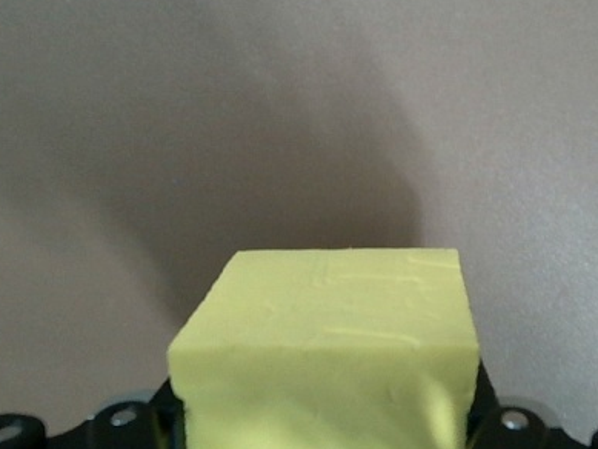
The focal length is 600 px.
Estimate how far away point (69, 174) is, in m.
0.190
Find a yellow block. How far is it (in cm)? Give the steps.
Location: (325, 365)
Endpoints: (172, 383), (474, 383)
Apparent span = 474 − 172 = 302 px
Real span ≈ 6.1 cm
Depth = focal length × real span ÷ apparent span = 600 × 6.1 ÷ 302 = 12.1 cm
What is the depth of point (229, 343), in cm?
11.9
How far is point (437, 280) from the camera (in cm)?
14.9
